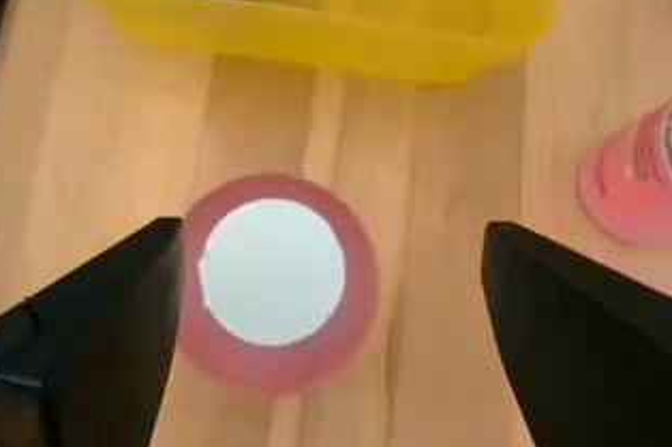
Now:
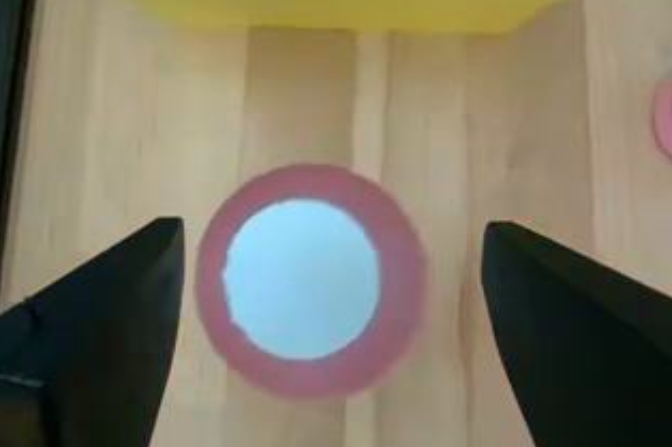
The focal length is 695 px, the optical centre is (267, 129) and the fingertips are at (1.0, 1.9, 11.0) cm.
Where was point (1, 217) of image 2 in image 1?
out of view
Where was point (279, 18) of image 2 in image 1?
[246, 46]
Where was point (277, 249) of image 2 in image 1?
[251, 243]
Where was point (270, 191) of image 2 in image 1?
[246, 194]
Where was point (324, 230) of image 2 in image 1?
[296, 229]
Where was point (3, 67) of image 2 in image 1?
out of view
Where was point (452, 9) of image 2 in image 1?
[408, 57]
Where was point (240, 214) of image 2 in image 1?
[218, 212]
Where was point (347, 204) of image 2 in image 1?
[319, 208]
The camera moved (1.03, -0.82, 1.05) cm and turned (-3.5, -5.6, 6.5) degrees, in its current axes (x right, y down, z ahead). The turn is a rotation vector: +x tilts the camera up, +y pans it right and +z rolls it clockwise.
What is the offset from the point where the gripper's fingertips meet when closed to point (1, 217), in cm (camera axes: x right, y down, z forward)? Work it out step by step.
Match in image 1: out of view, so can't triangulate
Depth by eye ≈ 29.3 cm
Right of the camera = (x - centre x) × depth / focal length = (1 - 267) × 29.3 / 695 = -11.2 cm
Down from the camera = (y - centre y) × depth / focal length = (217 - 129) × 29.3 / 695 = 3.7 cm
From the fingertips = (right, down, depth) - fingertips = (-11.2, 3.7, 29.3) - (1.0, 1.9, 11.0) = (-12.2, 1.8, 18.3) cm
Between the fingers? no
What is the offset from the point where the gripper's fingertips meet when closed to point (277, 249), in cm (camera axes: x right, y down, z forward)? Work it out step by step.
Match in image 1: (251, 243)
Lens distortion: small
Corrected for the turn = (251, 243) rotated by (3.5, 5.6, -6.5) degrees = (329, 197)
Parallax in x = 329 - 277 = 52 px
Pixels from centre = 329 - 267 = 62 px
Depth = (focal length × move right - pixels from centre × move ahead) / parallax = (695 × 1.03 - 62 × 1.05) / 52 = (715.85 - 65.1) / 52 = 650.75 / 52 = 12.5 cm
Right of the camera = (x - centre x) × depth / focal length = (277 - 267) × 12.5 / 695 = 0.2 cm
Down from the camera = (y - centre y) × depth / focal length = (249 - 129) × 12.5 / 695 = 2.2 cm
From the fingertips = (right, down, depth) - fingertips = (0.2, 2.2, 12.5) - (1.0, 1.9, 11.0) = (-0.8, 0.3, 1.5) cm
Between the fingers? maybe
